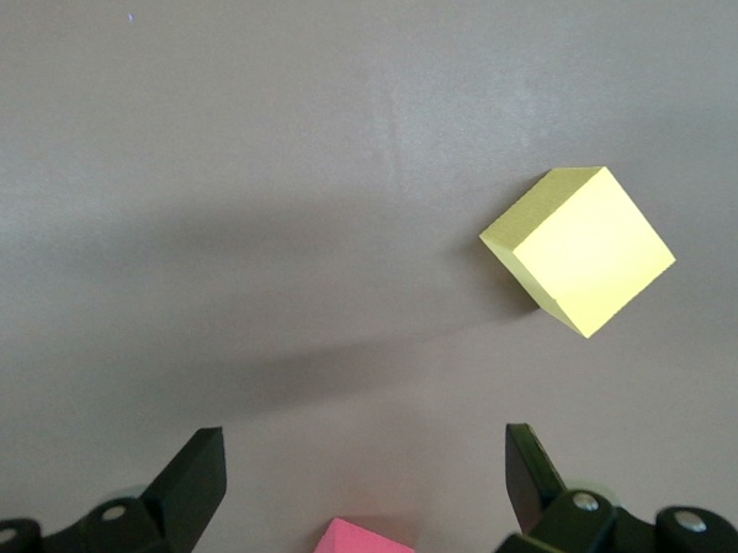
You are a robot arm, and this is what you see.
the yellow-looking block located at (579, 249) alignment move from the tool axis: 10.0 centimeters right, 5.7 centimeters up
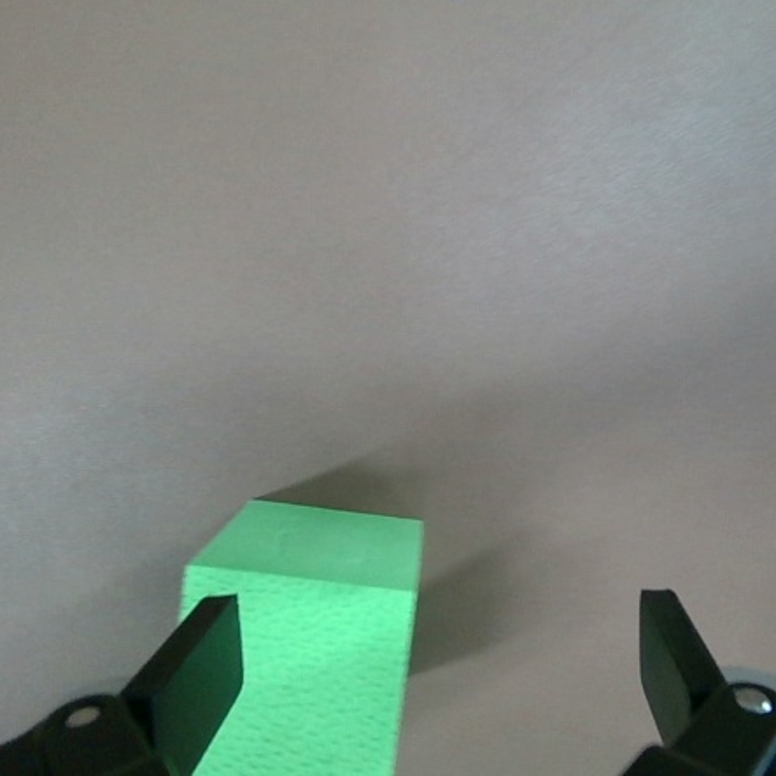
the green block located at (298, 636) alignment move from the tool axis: 3.8 centimeters left, 1.5 centimeters down
